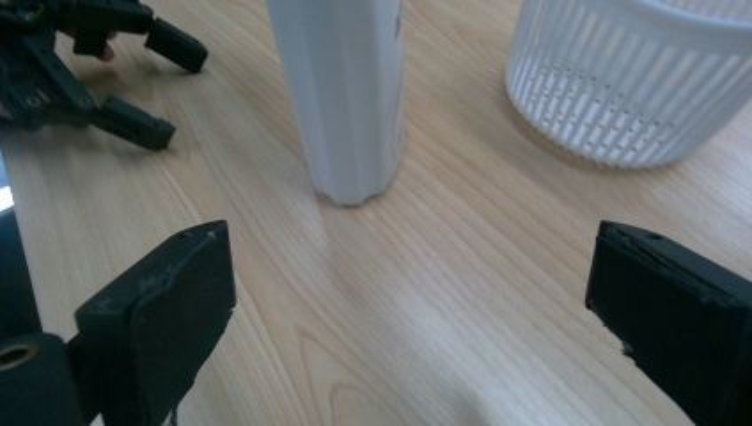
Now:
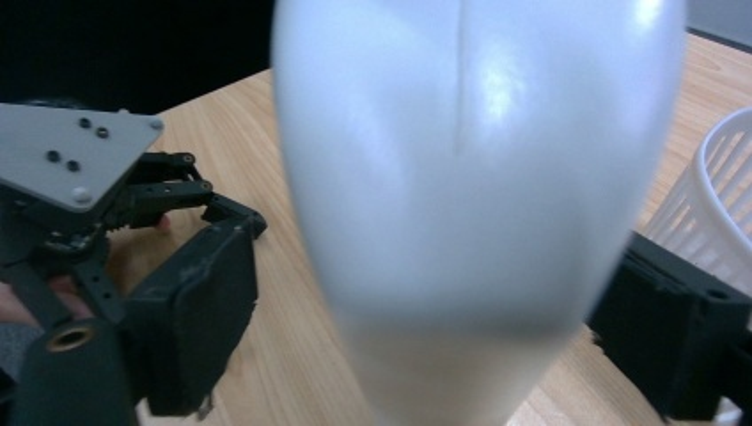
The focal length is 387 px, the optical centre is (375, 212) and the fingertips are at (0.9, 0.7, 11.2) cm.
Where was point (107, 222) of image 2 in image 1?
[49, 7]
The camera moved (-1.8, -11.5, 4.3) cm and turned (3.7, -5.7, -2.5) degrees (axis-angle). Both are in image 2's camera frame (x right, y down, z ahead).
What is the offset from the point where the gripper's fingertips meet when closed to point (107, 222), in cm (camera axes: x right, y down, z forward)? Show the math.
In image 1: (49, 7)
Lens distortion: small
Without the rotation = (49, 7) rotated by (-3.7, 5.7, 2.5) degrees = (126, 39)
Parallax in y = 39 - 222 = -183 px
Pixels from centre = 39 - 212 = -173 px
Depth = (focal length × move down - pixels from centre × move ahead) / parallax = (387 × (-11.5) - (-173) × 4.3) / (-183) = (-4450.5 - (-743.9)) / (-183) = -3706.6 / (-183) = 20.3 cm
Right of the camera = (x - centre x) × depth / focal length = (107 - 375) × 20.3 / 387 = -14.1 cm
Down from the camera = (y - centre y) × depth / focal length = (222 - 212) × 20.3 / 387 = 0.5 cm
Offset = (right, down, depth) - fingertips = (-14.1, 0.5, 20.3) - (0.9, 0.7, 11.2) = (-15.0, -0.2, 9.1) cm
Is that point where the fingertips would close? no
